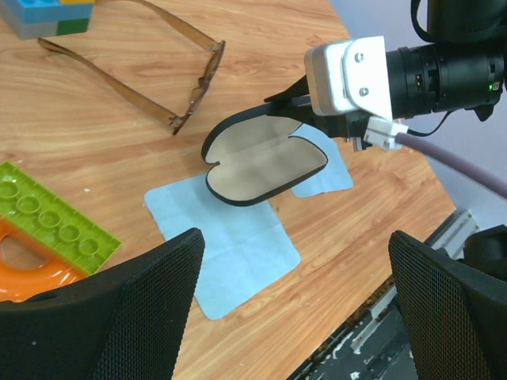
1. how far till the fingertips are even with the green brick at (x=24, y=205)
Don't use digits.
six centimetres
2. Closer to the jaws, the light-blue cloth at (x=251, y=255) or is it the multicoloured toy-brick block at (x=39, y=19)?
the light-blue cloth
3. The case at (x=263, y=160), left of the hand or right of it?
left
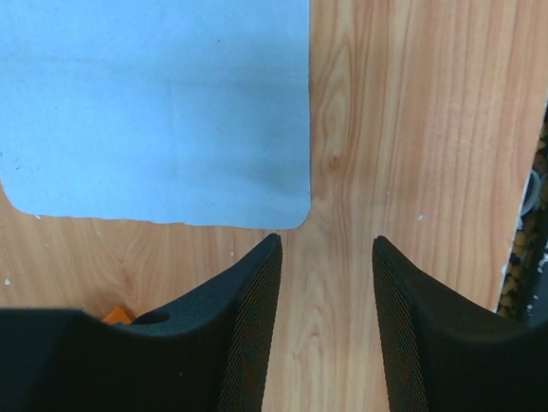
4. how far till the fingertips are even with the light-blue cloth at (x=134, y=55)
Don't use digits.
five centimetres
5. The light-blue cloth at (x=134, y=55), left of the hand or right of it?
left
